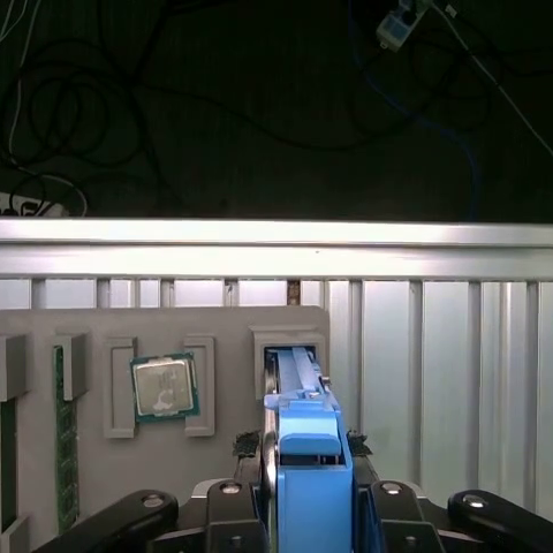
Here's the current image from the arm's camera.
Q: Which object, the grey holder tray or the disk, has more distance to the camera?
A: The grey holder tray
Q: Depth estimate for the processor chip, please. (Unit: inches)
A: 10.5in
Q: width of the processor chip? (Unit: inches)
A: 1.5in
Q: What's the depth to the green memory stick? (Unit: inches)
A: 10.2in
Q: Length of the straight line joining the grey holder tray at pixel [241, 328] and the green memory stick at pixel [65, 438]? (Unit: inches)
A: 4.7in
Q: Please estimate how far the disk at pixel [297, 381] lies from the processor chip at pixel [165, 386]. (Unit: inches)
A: 4.5in
